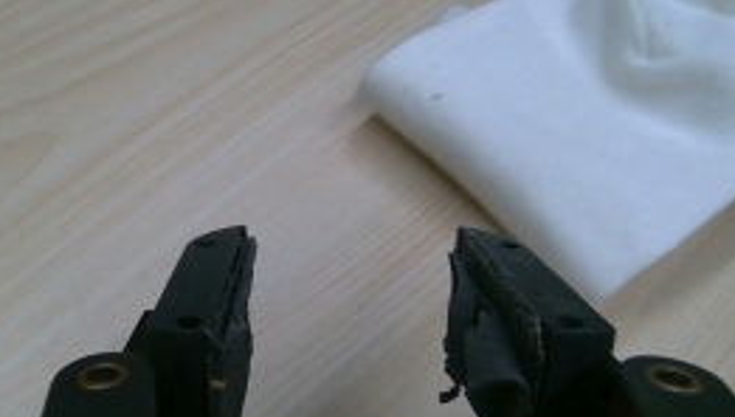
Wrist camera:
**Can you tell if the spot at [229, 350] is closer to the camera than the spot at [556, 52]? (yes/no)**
yes

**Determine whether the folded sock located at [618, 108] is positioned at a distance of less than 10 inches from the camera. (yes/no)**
yes

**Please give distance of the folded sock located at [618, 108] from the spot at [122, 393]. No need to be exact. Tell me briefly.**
It comes to 6 inches.

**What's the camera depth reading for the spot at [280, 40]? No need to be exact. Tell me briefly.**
About 8 inches from the camera.

